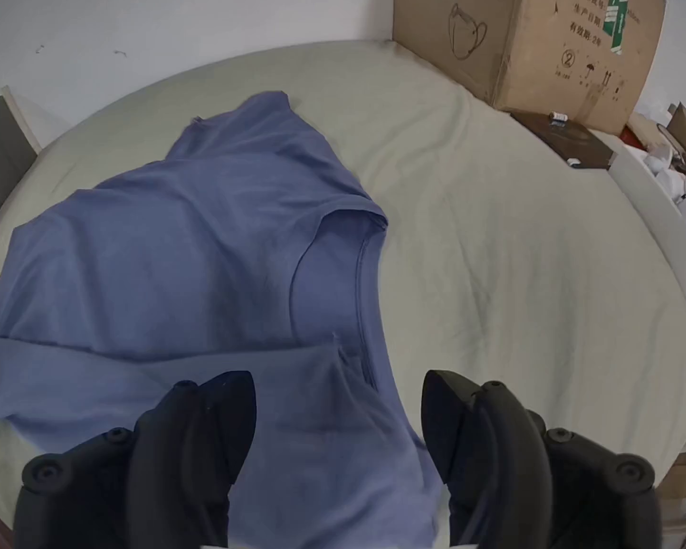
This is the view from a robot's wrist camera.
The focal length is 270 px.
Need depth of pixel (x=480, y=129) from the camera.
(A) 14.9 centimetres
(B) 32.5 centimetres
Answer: B
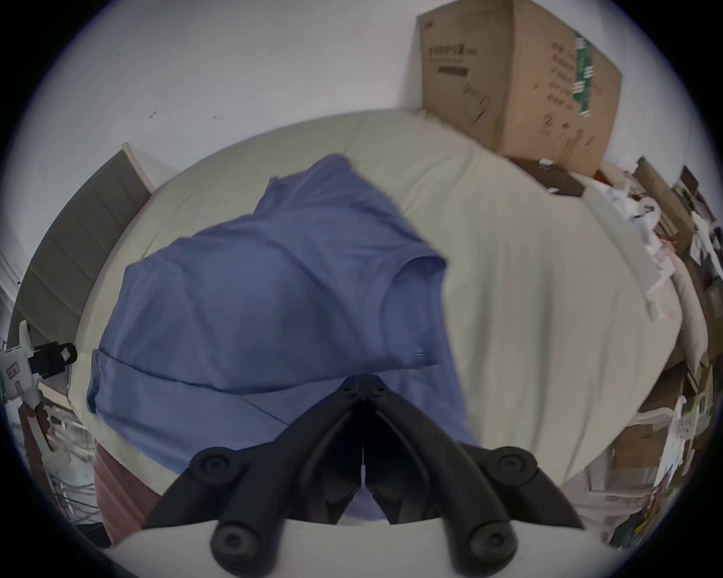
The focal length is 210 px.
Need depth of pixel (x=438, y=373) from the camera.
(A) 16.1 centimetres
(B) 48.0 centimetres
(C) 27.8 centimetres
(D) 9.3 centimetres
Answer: A
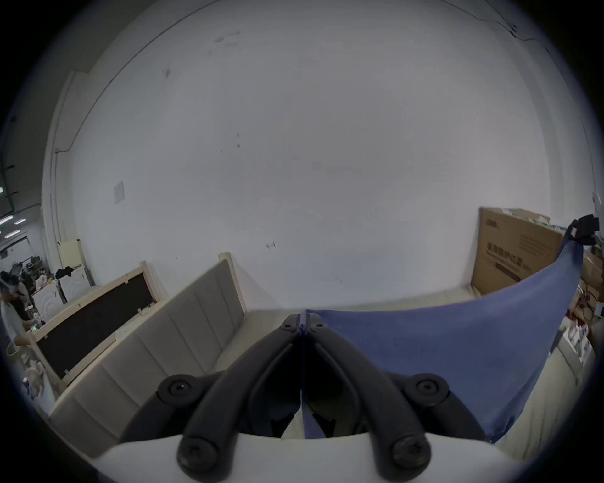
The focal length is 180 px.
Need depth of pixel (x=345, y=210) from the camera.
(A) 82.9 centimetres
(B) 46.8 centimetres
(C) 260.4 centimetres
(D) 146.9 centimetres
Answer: A
